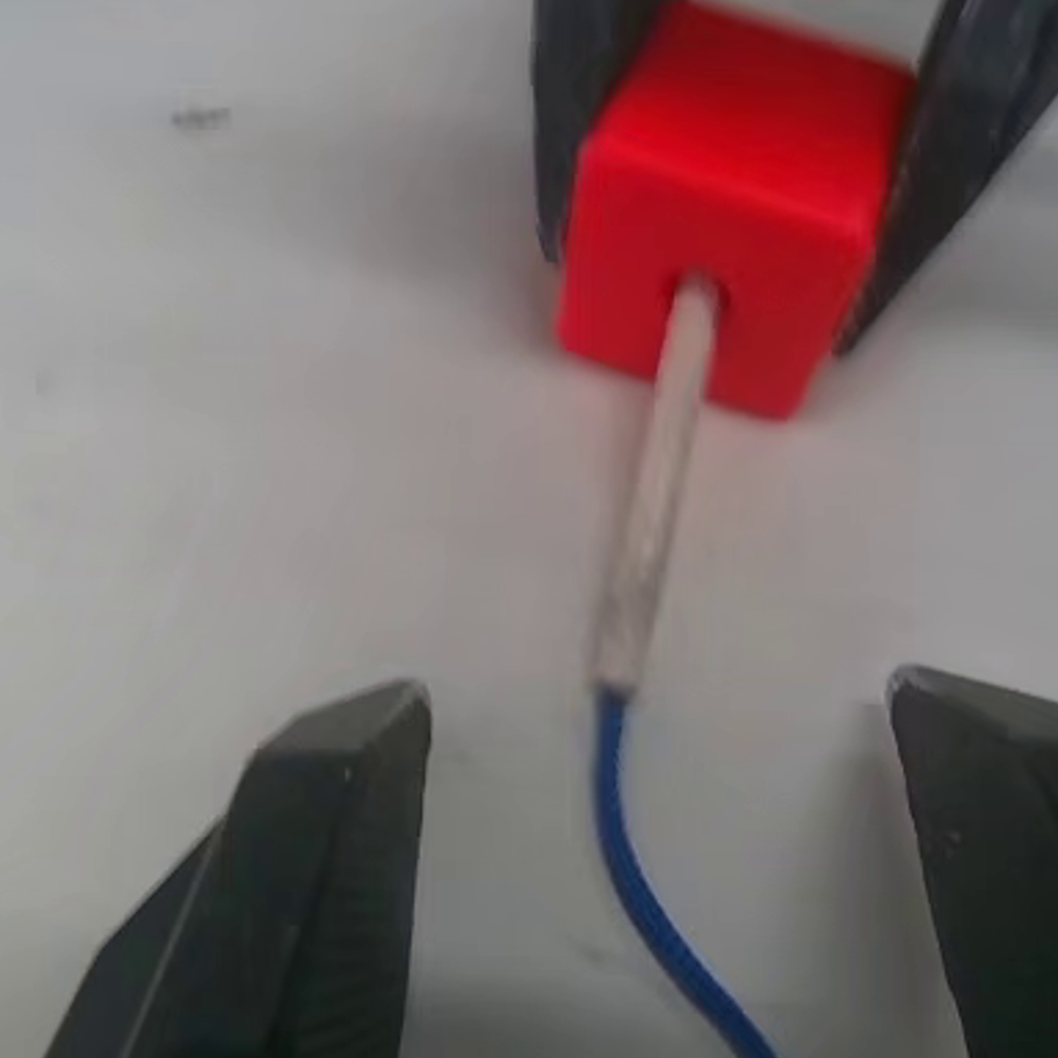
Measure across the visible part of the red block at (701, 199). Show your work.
Actual size ≈ 2.9 cm
Edge pixels: (580, 161), (870, 253)
Size in the image = √((870 − 580)² + (253 − 161)²) = 304 px
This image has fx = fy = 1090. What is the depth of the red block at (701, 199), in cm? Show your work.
Distance from the camera = focal length × actual size ÷ size in the image = 1090 × 2.9 ÷ 304 = 10.4 cm
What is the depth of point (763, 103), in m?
0.105
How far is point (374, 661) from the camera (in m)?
0.104
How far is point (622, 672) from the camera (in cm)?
10.3
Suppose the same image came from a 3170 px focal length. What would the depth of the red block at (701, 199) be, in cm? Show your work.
Distance from the camera = focal length × actual size ÷ size in the image = 3170 × 2.9 ÷ 304 = 30.2 cm
